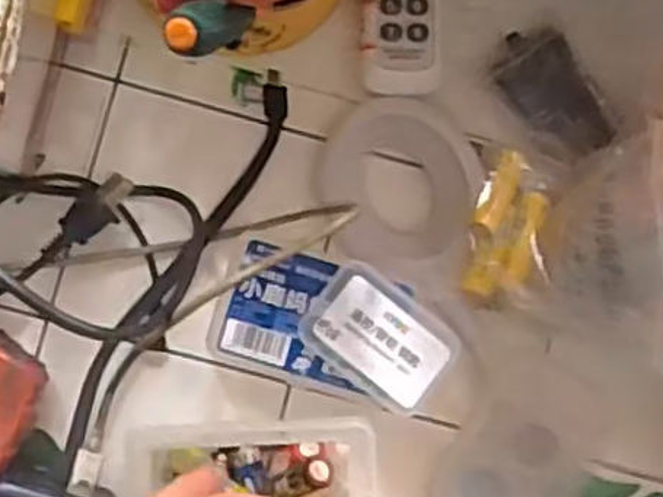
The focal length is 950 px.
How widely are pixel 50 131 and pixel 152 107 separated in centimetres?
5.0

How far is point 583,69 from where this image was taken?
467 millimetres

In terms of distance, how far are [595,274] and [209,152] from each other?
0.607ft

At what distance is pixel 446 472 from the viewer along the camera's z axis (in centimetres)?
45.1

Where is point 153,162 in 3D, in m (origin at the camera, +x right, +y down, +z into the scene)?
(-0.086, -0.041, 0.452)

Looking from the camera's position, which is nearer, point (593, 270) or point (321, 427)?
point (321, 427)

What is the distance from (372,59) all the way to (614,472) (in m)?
0.222

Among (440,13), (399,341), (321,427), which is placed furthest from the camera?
(440,13)

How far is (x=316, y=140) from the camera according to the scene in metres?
0.458

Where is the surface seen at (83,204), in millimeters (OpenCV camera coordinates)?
(-113, -20, 428)

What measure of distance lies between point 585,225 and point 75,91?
24.2cm

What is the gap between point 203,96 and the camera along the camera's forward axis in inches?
18.10

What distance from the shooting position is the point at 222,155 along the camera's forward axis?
0.453 m

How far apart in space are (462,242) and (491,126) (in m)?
0.059

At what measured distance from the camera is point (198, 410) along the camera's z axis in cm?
44.7

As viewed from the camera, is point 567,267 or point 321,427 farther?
point 567,267

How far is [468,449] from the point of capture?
1.473 ft

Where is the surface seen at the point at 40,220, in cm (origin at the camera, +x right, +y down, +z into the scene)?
(-13.8, -1.3, 44.1)

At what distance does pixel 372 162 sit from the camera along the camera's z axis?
0.466 m

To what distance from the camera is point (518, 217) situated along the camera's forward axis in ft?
1.485

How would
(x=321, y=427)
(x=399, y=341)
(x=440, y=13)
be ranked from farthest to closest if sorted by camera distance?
(x=440, y=13)
(x=399, y=341)
(x=321, y=427)

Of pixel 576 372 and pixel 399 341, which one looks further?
pixel 576 372

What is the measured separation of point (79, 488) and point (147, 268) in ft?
0.343
